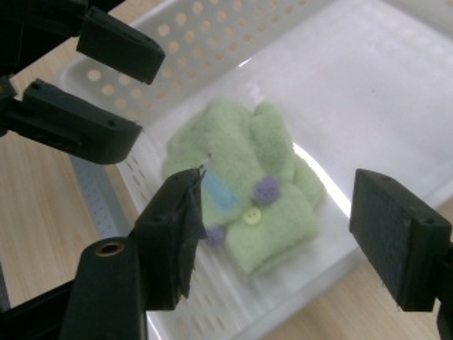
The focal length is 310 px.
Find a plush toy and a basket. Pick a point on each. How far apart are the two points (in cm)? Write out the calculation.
Plush toy: at (262, 189), depth ~ 18.0 cm
Basket: at (404, 81), depth ~ 23.8 cm
Offset in the image plane ~ 13.8 cm
Depth offset = 23.8 - 18.0 = 5.8 cm
Total distance = sqrt(offset in the image plane**2 + depth offset**2) = sqrt(13.8**2 + 5.8**2) = 15.0 cm
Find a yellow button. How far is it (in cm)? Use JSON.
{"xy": [252, 216], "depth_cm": 18.6}
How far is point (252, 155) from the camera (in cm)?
18.3
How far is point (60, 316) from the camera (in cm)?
6.1
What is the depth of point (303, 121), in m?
0.245
